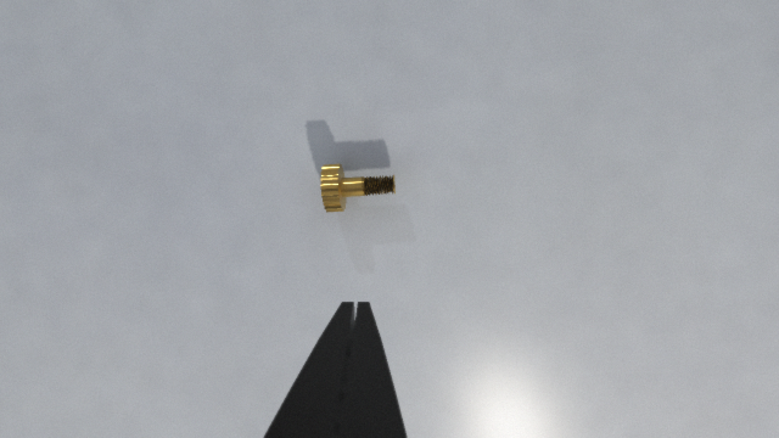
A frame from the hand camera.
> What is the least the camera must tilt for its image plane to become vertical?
around 75 degrees
